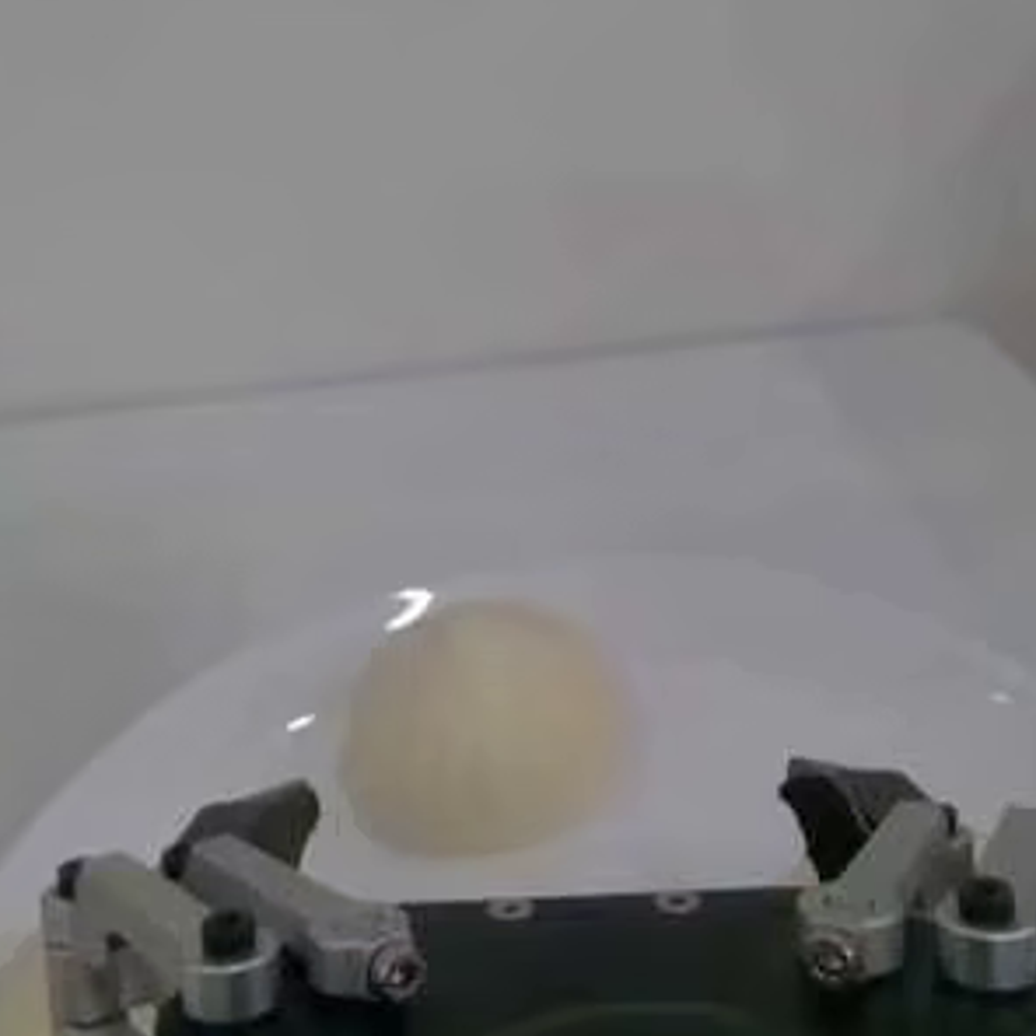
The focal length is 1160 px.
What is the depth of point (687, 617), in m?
0.41
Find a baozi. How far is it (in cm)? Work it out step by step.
Position in the image: (488, 722)
Edges: (348, 728), (631, 728)
Size in pixels = 631 - 348 = 283 px
Actual size ~ 8.7 cm
Depth = focal length * actual size / size in pixels = 1160 * 8.7 / 283 = 35.7 cm
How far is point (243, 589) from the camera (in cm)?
45.7
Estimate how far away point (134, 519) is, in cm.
51.0
